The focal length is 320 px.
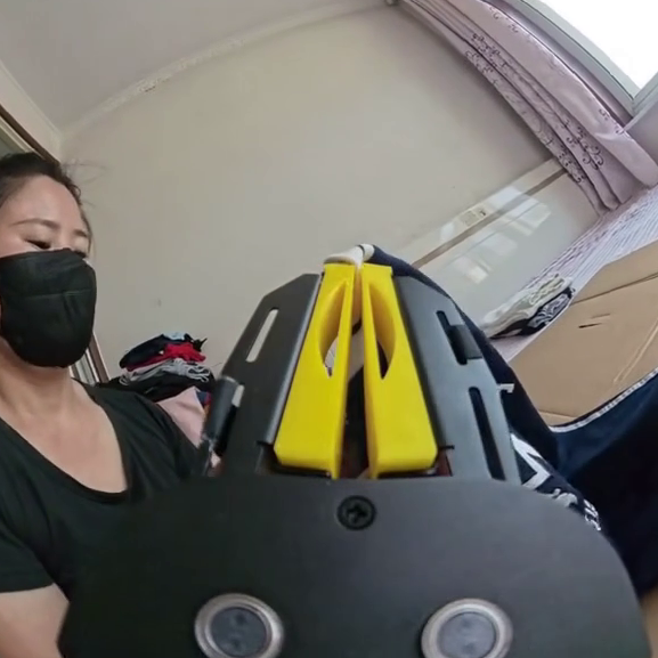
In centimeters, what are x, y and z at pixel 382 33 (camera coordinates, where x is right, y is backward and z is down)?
(47.7, -218.4, -279.5)

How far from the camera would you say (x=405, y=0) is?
6.691 ft

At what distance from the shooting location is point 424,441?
0.216 feet

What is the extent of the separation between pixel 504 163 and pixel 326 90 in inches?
62.01

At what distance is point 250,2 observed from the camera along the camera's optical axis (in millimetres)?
1798

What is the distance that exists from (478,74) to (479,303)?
2.217 m

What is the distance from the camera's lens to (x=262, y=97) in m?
2.150

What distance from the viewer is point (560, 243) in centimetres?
178.9

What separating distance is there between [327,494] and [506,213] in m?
2.369

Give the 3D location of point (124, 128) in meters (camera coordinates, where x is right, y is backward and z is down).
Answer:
(-1.888, -2.164, -1.679)

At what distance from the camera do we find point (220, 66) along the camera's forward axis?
7.182 ft

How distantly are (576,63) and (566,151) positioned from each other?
80.3 centimetres

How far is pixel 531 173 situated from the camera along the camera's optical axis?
6.410ft

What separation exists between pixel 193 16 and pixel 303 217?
6.853 ft

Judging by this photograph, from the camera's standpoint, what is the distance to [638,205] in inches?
50.16

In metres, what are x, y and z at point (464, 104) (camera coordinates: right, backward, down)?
(1.135, -2.081, -1.842)

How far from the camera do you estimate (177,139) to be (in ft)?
7.003

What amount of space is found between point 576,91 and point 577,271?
148.8 cm
